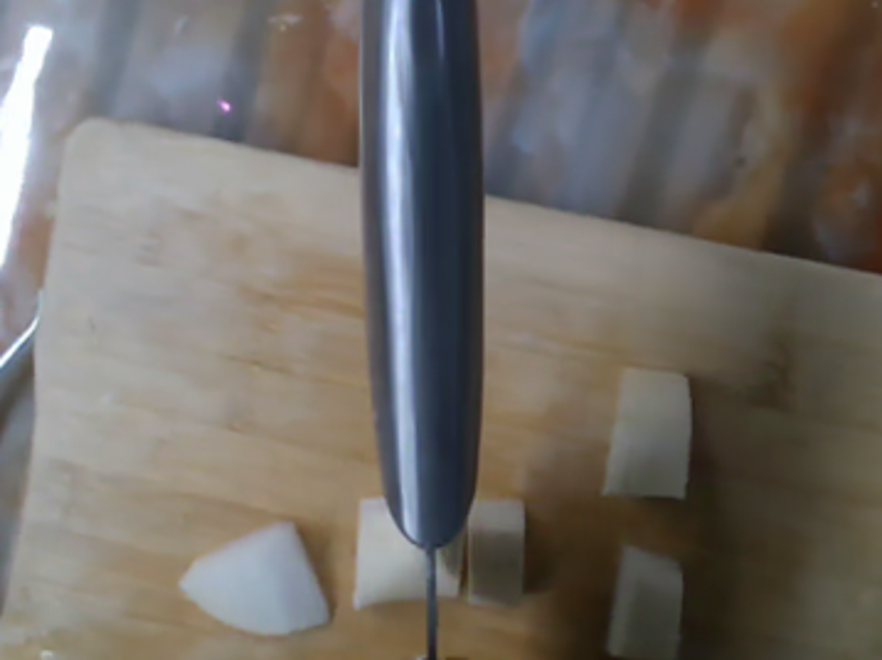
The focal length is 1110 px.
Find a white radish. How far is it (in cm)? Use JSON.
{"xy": [646, 609], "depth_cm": 28.6}
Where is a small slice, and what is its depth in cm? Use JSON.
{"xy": [252, 582], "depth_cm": 31.3}
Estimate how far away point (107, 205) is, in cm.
31.3
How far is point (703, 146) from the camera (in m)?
0.303
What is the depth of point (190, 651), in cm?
32.2
